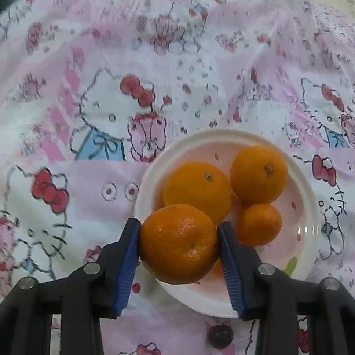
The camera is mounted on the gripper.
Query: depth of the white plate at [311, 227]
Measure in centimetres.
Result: About 21.5cm
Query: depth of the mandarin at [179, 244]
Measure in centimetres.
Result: About 9.8cm
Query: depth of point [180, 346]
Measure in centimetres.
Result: About 17.1cm
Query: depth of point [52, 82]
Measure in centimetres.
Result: About 23.8cm
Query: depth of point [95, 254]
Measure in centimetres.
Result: About 18.8cm
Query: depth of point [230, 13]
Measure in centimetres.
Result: About 32.7cm
